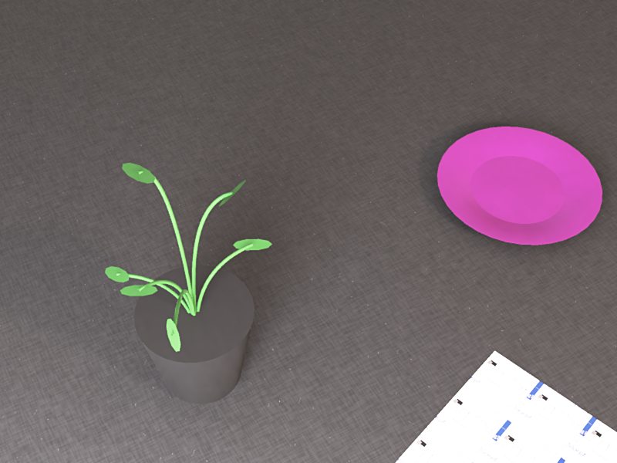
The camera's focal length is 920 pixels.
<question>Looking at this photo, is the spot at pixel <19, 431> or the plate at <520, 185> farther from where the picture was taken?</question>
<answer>plate at <520, 185></answer>
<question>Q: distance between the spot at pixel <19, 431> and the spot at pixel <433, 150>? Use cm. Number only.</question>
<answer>76</answer>
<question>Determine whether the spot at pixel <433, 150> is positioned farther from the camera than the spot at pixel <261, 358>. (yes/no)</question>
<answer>Yes.</answer>
